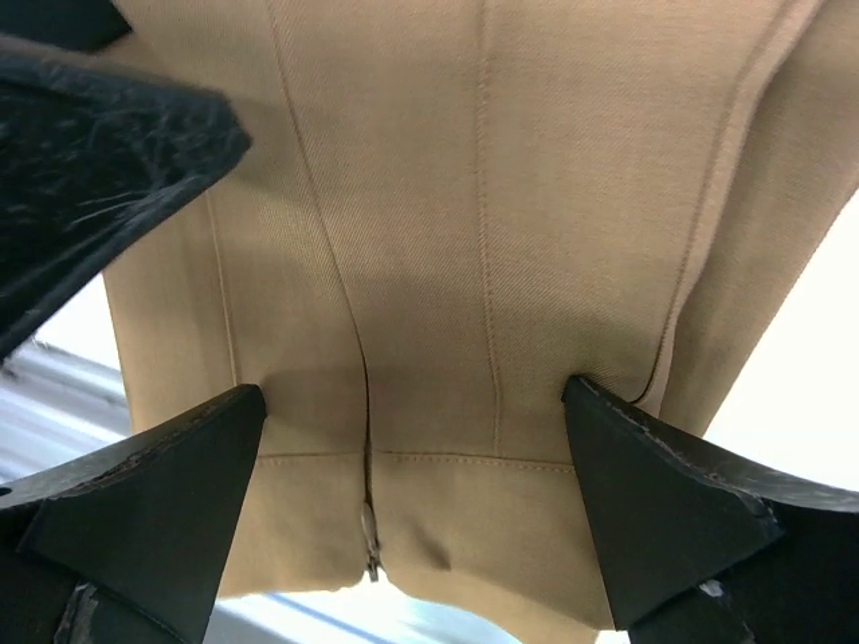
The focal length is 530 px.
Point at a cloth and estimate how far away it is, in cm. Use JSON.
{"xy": [490, 200], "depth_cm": 12.1}
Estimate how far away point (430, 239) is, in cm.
12.8
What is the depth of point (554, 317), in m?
0.127
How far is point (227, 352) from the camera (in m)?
0.154
